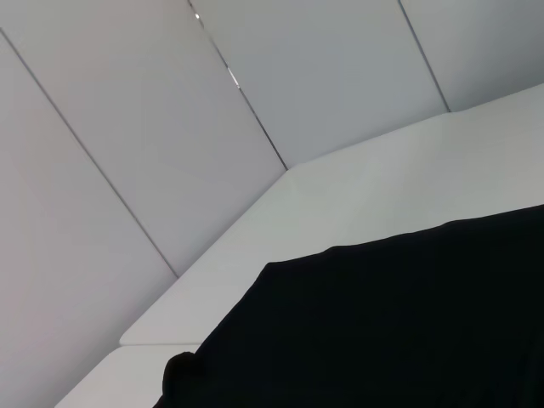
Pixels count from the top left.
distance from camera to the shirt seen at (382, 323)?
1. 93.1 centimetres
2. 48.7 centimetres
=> 2
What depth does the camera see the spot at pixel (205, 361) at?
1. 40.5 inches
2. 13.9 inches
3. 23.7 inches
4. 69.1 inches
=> 3
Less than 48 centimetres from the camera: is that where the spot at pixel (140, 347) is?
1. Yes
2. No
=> 2
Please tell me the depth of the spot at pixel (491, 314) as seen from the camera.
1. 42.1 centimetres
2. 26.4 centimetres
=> 1
